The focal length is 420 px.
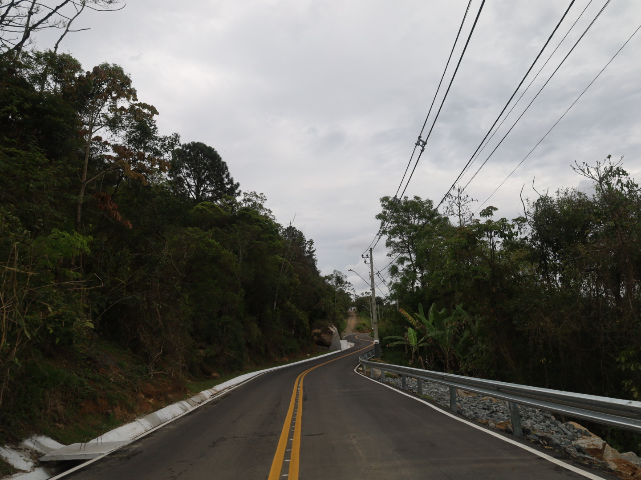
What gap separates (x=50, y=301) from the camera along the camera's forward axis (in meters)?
7.39

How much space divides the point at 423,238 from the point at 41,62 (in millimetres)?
31212

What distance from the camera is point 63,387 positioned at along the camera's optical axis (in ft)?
32.1

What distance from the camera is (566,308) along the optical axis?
1221 centimetres

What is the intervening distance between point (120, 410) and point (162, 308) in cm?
649

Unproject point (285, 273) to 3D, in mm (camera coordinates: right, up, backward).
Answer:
(-3608, -3403, -42992)

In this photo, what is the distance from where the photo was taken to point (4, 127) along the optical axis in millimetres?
10993

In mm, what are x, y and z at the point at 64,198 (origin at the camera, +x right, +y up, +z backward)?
(-7555, 1240, -12472)

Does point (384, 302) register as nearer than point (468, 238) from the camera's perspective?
No

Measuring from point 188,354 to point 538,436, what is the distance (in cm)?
1814

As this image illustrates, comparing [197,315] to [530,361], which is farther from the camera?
[197,315]

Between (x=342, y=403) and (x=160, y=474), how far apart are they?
703 centimetres

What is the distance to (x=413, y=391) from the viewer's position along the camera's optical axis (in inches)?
570

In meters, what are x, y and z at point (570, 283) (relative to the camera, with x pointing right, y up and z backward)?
(7.48, -1.30, -12.52)

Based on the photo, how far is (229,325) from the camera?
31.3 m

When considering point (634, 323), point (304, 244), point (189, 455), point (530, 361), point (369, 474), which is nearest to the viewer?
point (369, 474)

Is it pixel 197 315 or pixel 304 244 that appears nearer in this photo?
pixel 197 315

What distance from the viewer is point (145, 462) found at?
680cm

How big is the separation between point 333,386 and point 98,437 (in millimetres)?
10633

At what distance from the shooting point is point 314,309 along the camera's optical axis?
60.4m

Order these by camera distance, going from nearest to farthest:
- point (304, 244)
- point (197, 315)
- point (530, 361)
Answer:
1. point (530, 361)
2. point (197, 315)
3. point (304, 244)

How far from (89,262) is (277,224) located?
32.8 m

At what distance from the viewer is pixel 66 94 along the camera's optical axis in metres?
13.8
